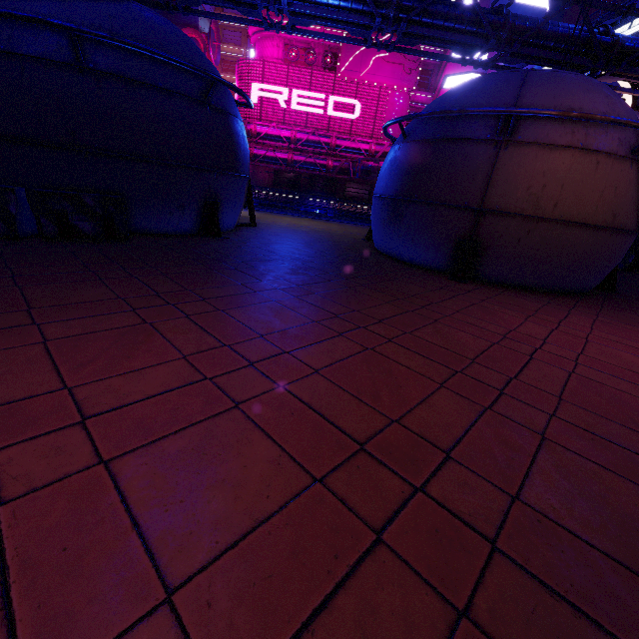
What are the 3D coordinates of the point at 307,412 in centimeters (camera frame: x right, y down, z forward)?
(-10, 73, 250)

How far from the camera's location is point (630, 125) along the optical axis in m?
6.53

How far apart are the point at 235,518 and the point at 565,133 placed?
9391mm

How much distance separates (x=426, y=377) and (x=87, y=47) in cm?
898

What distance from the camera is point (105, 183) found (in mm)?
7055

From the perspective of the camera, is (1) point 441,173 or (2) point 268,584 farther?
(1) point 441,173

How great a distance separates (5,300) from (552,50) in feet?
72.3

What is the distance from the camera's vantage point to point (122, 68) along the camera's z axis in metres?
6.70

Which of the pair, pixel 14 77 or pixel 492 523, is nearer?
pixel 492 523

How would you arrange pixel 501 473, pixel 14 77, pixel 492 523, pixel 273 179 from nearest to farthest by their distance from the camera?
pixel 492 523
pixel 501 473
pixel 14 77
pixel 273 179

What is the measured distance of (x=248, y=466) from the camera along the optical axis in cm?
195

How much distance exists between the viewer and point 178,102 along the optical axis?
7.39 meters

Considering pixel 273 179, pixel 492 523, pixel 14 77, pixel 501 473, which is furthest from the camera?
pixel 273 179

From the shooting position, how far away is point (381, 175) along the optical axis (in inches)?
397

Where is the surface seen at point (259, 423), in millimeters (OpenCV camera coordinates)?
(-436, 754, 2309)

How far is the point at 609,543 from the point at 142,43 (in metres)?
10.5

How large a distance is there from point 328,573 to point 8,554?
4.54 feet

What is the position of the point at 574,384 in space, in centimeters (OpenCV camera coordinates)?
(285, 73, 357)

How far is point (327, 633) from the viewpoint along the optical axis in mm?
1268

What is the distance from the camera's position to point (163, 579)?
1.36 metres

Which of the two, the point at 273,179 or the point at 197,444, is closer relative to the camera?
the point at 197,444

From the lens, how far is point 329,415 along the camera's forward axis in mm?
2500

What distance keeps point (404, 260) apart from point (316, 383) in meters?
7.51
